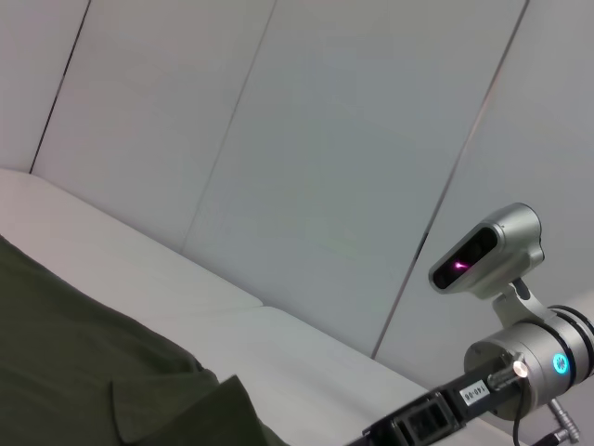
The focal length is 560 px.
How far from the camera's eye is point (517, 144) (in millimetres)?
806

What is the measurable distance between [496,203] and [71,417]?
0.633 m

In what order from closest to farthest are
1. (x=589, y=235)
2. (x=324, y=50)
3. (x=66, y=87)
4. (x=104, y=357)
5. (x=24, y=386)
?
1. (x=24, y=386)
2. (x=104, y=357)
3. (x=589, y=235)
4. (x=324, y=50)
5. (x=66, y=87)

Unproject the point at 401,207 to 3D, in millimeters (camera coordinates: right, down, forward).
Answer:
(170, -29, 864)

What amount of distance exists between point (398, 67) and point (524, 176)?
25.0cm

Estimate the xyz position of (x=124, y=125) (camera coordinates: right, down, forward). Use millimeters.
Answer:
(-310, -190, 1069)

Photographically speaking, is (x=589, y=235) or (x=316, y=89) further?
(x=316, y=89)

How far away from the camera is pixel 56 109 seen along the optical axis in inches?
44.58

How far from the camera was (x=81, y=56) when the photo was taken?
1.114 m

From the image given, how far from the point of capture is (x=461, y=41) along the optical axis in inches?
33.14

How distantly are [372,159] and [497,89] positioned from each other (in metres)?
0.202

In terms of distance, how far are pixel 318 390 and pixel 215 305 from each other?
0.217 m

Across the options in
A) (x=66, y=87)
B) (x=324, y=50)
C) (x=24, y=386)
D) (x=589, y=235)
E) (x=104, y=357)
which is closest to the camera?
(x=24, y=386)

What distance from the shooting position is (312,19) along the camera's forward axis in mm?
934

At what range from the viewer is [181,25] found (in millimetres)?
1029

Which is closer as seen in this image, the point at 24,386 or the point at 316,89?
the point at 24,386

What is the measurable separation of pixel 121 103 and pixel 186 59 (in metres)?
0.157

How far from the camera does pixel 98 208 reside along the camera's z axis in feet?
3.557

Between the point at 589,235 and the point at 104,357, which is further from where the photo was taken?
the point at 589,235

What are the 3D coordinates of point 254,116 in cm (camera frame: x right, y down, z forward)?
(-6.0, -18.8, 96.6)

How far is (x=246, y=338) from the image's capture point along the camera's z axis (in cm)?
71.5

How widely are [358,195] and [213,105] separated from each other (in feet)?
1.021

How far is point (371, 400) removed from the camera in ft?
2.251
